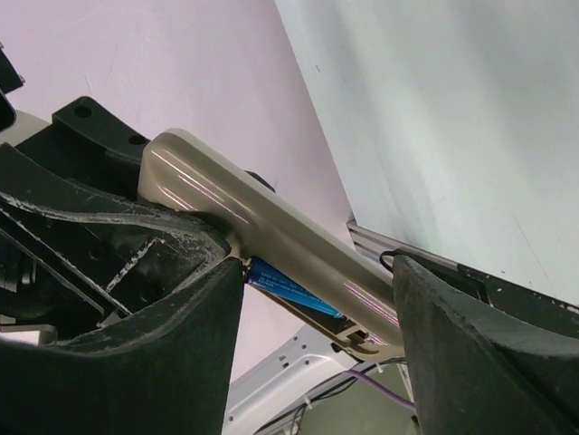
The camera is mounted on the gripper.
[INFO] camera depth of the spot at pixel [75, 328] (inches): 10.8
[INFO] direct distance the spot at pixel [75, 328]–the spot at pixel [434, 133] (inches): 13.3
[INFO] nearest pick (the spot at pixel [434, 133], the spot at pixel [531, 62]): spot at pixel [531, 62]
